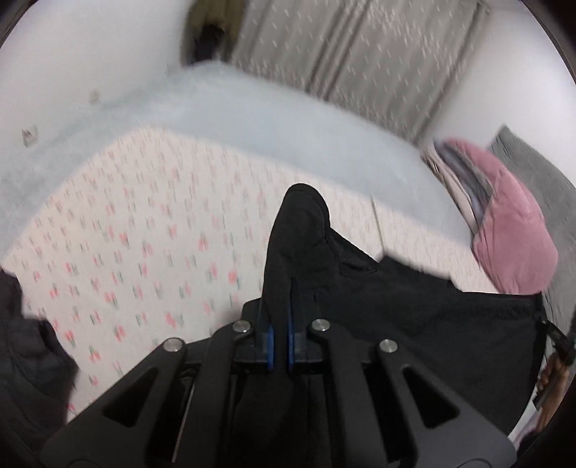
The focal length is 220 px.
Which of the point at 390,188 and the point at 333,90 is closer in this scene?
the point at 390,188

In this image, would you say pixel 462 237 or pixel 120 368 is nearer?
pixel 120 368

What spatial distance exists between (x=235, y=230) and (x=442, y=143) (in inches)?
59.15

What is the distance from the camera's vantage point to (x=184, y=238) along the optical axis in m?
0.304

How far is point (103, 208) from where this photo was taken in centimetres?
28.2

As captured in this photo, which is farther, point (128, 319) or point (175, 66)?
point (175, 66)

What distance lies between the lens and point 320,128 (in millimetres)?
843

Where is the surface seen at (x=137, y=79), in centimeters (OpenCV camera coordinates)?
(-117.0, -123.2, 121.2)

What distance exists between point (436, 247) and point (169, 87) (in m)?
1.179

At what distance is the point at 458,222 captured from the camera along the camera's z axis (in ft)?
2.503

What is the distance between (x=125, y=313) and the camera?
204 millimetres

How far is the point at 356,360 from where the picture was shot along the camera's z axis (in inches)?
2.41

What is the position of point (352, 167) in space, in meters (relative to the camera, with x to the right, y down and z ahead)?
(0.233, -0.206, 0.686)

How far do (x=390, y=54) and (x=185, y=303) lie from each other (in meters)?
2.776

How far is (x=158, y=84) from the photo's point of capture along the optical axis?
0.742m

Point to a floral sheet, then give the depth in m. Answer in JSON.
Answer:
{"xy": [144, 234], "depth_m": 0.284}

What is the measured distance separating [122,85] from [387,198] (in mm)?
1861

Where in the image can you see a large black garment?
[432, 324]

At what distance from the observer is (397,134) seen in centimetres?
226.2
